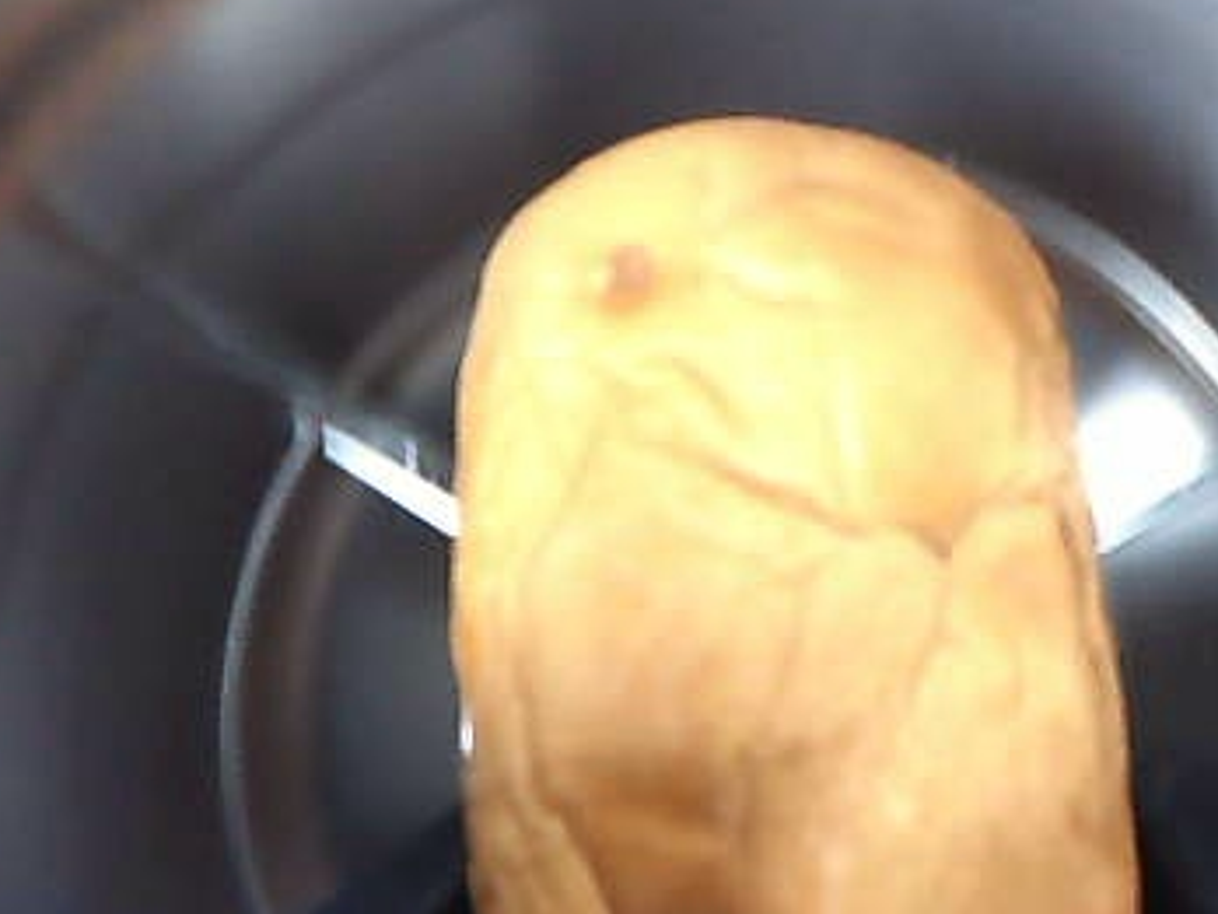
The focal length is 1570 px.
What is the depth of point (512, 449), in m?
0.103
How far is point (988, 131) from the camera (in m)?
0.178
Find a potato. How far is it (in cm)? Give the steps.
Location: (810, 905)
Edge pixels: (474, 752), (1119, 689)
Size in pixels = √((1119 - 474)² + (752 - 689)²) = 648 px
True size ≈ 4.3 cm
Depth = focal length · true size / size in pixels = 1570 · 4.3 / 648 = 10.4 cm
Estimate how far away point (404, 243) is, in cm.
16.5
